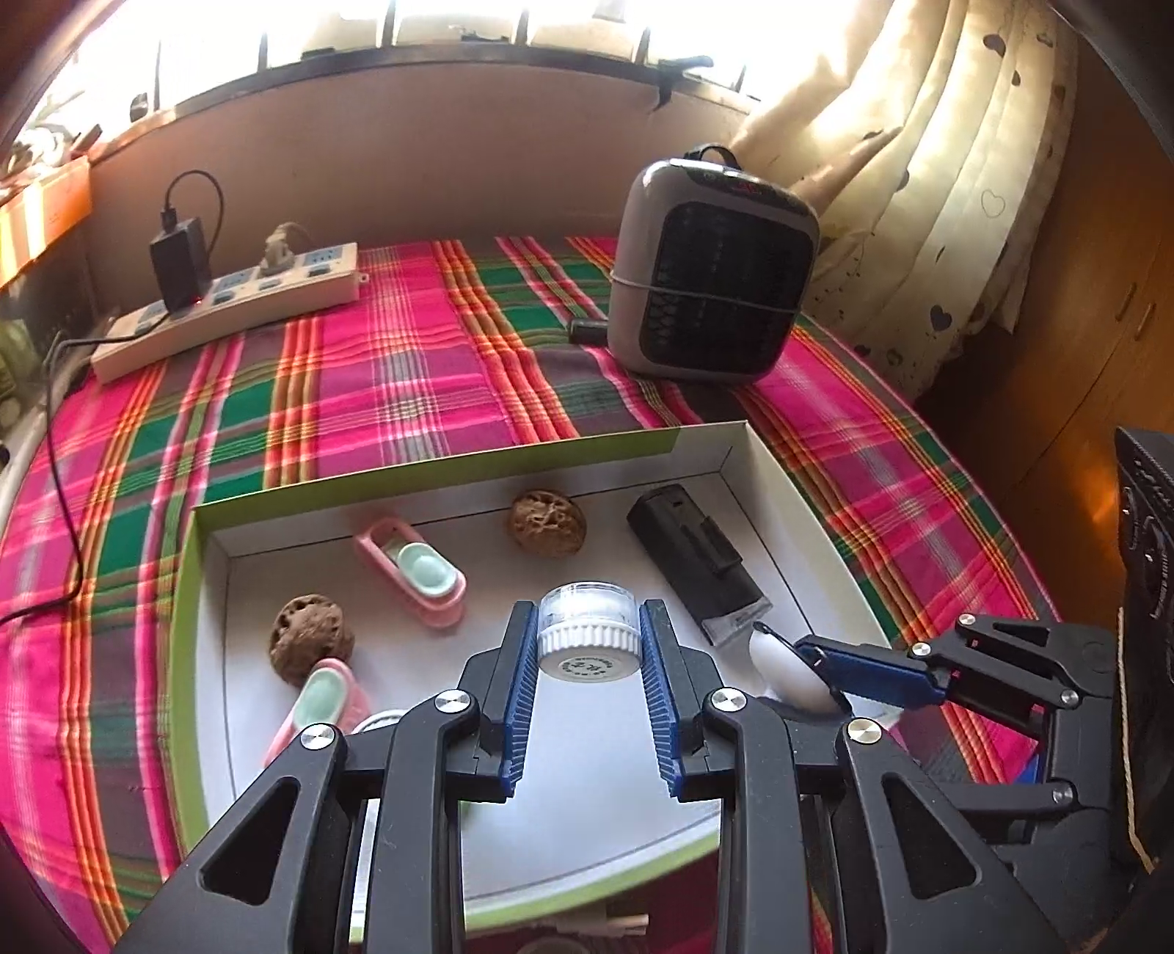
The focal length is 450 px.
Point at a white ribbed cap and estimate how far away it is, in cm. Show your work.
Pixel: (588, 628)
Edge pixels: (537, 632), (639, 632)
Size in pixels = 639 - 537 = 102 px
True size ≈ 2.5 cm
Distance from the camera = focal length * true size / size in pixels = 450 * 2.5 / 102 = 11.0 cm
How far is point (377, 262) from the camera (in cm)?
33.4
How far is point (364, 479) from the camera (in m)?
0.146
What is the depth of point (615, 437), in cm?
17.7
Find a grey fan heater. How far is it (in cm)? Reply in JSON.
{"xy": [716, 268], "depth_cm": 21.0}
